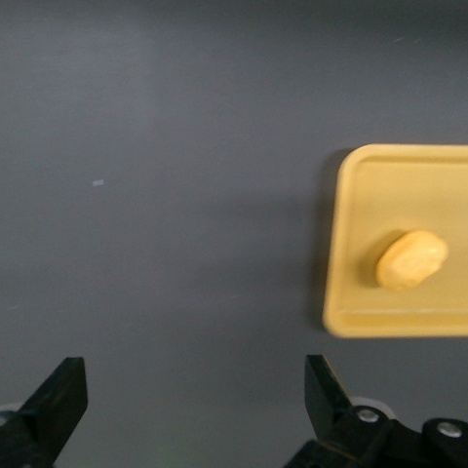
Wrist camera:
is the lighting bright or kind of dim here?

it's kind of dim, with soft shadows.

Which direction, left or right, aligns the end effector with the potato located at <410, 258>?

Measured against the claw, the potato located at <410, 258> lies right.

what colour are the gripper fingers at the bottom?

the gripper fingers are black.

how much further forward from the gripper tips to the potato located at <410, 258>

Only counting the approach direction, the potato located at <410, 258> is forward of the fingertip plane by 31.3 centimeters.

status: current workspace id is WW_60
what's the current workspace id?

the current workspace id is WW_60.

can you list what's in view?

a yellow tray, a yellowish potato-like lump, black gripper fingers, a dark grey surface

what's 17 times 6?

17 times 6 is 102.

